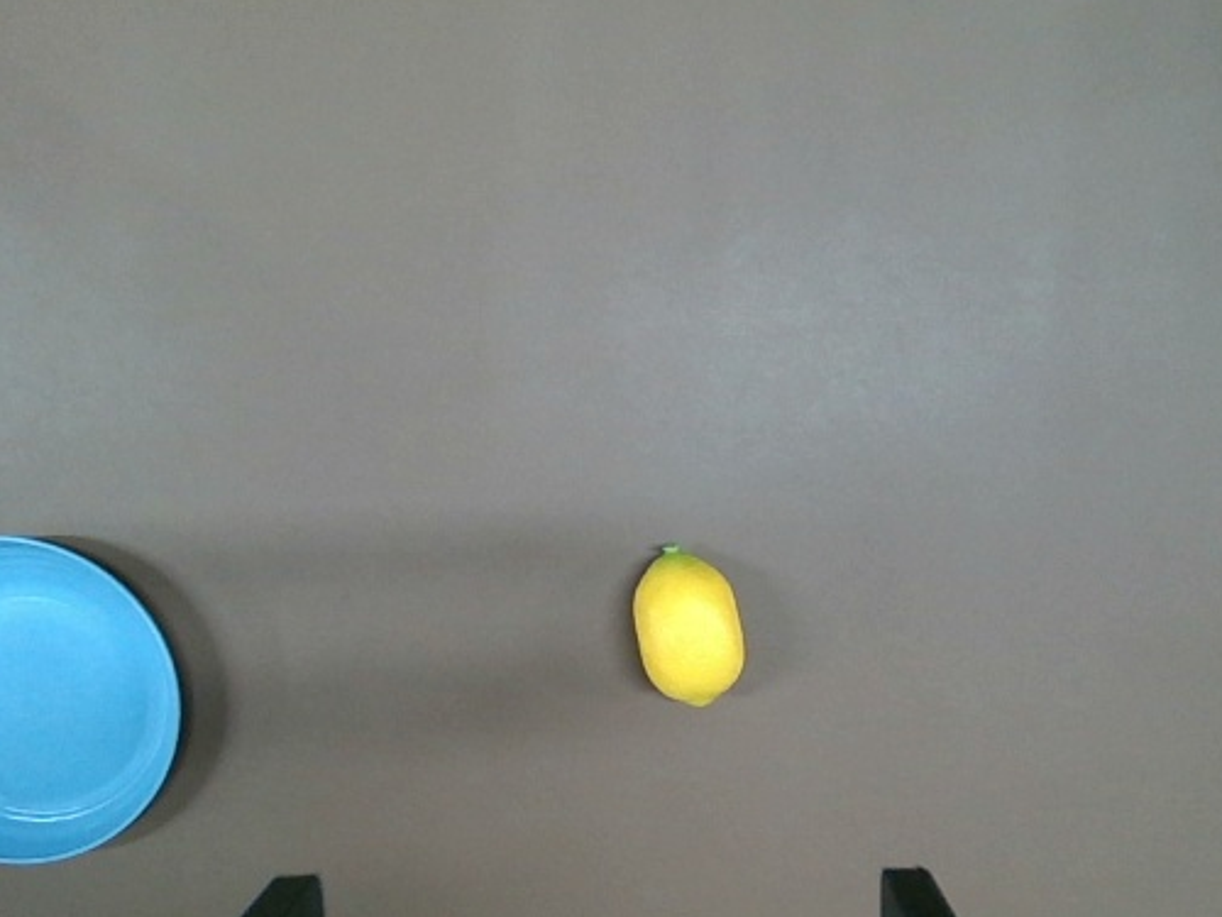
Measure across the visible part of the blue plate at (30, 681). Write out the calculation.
Real size ≈ 19.7 cm
Opposite edges: (30, 539), (30, 861)
Apparent size = 861 − 539 = 322 px
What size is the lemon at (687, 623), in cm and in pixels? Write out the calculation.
Real size ≈ 9.3 cm
Opposite edges: (675, 547), (701, 706)
Apparent size = √((701 − 675)² + (706 − 547)²) = 161 px
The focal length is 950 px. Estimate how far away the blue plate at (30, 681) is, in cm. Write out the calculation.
Depth = focal length × real size ÷ apparent size = 950 × 19.7 ÷ 322 = 58.1 cm
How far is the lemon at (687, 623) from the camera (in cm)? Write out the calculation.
Depth = focal length × real size ÷ apparent size = 950 × 9.3 ÷ 161 = 54.9 cm
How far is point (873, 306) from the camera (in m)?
0.549
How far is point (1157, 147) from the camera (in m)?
0.538
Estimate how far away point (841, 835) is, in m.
0.591
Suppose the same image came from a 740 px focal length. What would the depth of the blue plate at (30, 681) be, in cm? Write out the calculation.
Depth = focal length × real size ÷ apparent size = 740 × 19.7 ÷ 322 = 45.3 cm
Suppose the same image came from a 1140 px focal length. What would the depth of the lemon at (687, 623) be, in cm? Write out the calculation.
Depth = focal length × real size ÷ apparent size = 1140 × 9.3 ÷ 161 = 65.9 cm
